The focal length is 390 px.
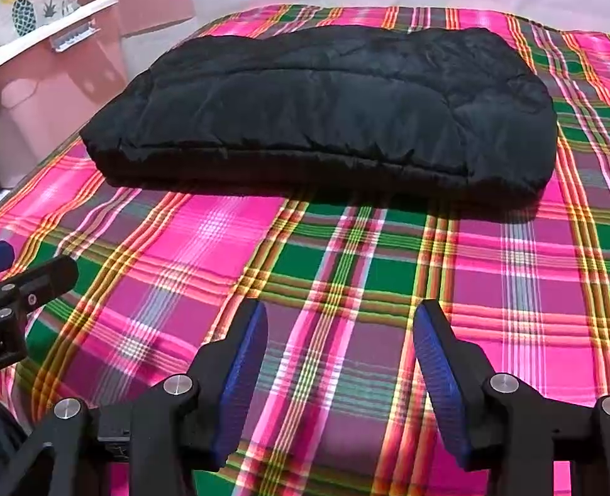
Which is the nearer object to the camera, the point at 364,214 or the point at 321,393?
the point at 321,393

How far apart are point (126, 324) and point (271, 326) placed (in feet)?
0.395

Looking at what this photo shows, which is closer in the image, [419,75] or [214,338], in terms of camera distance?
[214,338]

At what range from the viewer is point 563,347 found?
221 millimetres

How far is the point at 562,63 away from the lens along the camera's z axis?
1.768 feet

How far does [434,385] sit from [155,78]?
0.472 m

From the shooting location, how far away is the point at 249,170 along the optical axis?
0.347 meters

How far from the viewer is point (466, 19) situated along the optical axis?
0.680 m

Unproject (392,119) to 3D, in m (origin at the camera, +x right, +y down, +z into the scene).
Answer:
(0.069, -0.101, 0.289)

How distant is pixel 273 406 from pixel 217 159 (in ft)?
0.734

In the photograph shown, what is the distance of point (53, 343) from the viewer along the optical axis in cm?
27.4

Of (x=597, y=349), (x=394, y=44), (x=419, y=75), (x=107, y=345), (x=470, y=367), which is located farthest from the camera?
(x=394, y=44)

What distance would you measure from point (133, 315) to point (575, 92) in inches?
26.08

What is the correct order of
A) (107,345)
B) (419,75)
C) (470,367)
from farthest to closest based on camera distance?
1. (419,75)
2. (107,345)
3. (470,367)

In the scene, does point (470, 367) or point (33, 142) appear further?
point (33, 142)

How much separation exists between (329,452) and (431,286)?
5.61 inches

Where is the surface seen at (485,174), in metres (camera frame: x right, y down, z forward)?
(0.141, -0.056, 0.276)

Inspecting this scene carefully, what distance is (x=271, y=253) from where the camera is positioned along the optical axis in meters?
0.325

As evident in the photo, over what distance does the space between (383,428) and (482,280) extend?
0.138 metres

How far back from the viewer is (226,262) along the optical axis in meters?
0.322

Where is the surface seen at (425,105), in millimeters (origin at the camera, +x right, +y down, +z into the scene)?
(96, -114, 286)

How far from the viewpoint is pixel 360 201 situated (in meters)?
0.357

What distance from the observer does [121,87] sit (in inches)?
31.40
